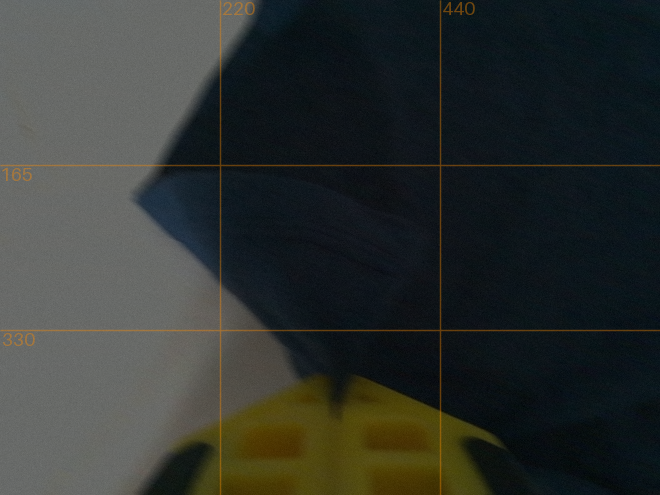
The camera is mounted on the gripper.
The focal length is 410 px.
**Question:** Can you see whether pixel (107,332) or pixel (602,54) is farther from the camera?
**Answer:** Pixel (602,54).

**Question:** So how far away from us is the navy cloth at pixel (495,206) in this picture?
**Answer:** About 0.203 m.

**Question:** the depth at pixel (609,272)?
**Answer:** About 0.213 m.

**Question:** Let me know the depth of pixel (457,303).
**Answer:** About 0.188 m.

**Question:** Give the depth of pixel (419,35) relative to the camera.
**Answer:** About 0.204 m.

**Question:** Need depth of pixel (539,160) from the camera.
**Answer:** About 0.214 m.

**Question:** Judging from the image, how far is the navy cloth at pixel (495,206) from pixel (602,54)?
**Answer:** About 0.121 m.

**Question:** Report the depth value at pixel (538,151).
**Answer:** About 0.214 m.

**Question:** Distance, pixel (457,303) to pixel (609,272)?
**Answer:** About 0.093 m.

